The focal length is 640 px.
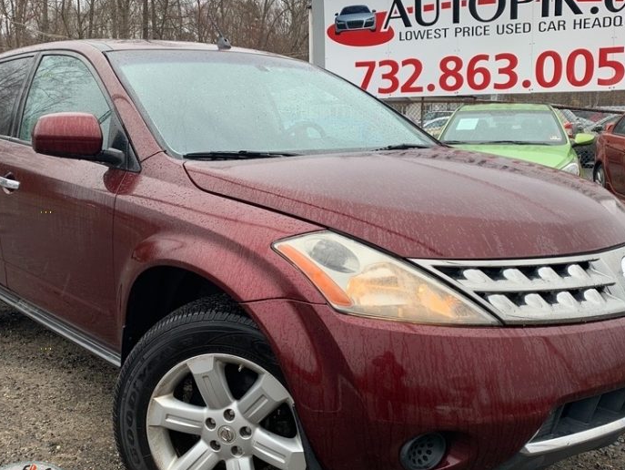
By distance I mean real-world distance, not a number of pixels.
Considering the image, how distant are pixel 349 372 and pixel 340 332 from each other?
0.31 ft

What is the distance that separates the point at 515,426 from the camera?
151cm

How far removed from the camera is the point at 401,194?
5.92 feet

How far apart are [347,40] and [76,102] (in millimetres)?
9514

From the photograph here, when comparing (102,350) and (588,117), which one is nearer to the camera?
(102,350)

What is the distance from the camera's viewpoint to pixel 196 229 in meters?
1.86

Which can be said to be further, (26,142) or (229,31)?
(229,31)

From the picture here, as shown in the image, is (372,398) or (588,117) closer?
(372,398)

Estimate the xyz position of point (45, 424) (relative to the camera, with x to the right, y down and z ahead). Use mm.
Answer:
(-1112, 790, 2646)

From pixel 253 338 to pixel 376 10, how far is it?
34.6ft

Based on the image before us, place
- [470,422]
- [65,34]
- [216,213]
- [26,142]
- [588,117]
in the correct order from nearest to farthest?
[470,422]
[216,213]
[26,142]
[588,117]
[65,34]

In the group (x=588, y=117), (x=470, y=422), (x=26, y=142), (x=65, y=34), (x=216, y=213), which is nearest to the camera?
(x=470, y=422)

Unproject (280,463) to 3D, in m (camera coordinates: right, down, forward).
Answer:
(-0.08, 0.60, 1.69)

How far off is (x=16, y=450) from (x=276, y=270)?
4.98ft

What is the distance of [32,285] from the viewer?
2.80 meters

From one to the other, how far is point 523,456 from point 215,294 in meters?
0.95

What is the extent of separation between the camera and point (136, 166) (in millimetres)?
2189

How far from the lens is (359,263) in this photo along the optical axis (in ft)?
5.23

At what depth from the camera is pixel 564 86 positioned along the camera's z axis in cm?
1057

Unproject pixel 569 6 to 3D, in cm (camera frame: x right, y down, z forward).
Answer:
(410, -364, 1020)

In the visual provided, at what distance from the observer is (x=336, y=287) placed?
1.56 meters

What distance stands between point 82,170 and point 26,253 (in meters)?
0.61

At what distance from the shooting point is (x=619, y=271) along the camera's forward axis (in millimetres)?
1751
